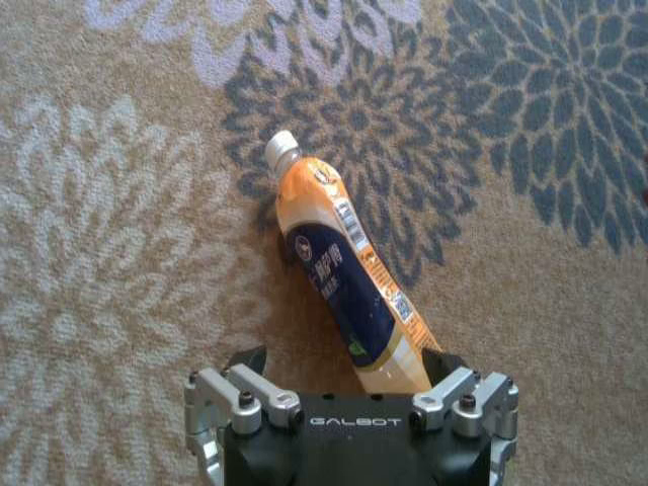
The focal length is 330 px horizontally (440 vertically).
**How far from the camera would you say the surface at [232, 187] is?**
31.5 cm

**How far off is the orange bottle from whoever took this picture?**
25.8 cm

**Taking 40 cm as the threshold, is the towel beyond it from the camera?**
I'd need a view that shows the towel, and this one doesn't.

